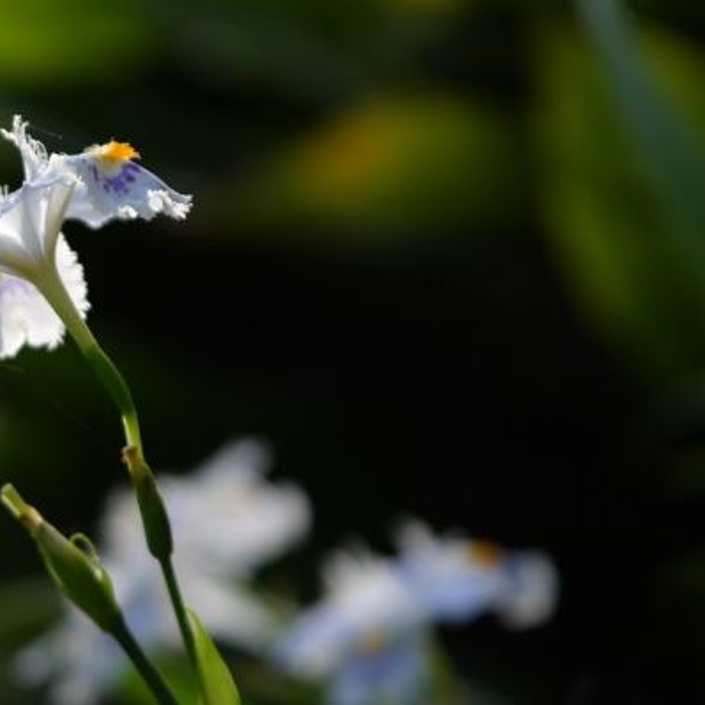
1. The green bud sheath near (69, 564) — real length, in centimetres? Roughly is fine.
3 cm.
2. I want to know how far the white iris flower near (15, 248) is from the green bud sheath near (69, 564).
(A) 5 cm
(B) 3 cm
(A) 5 cm
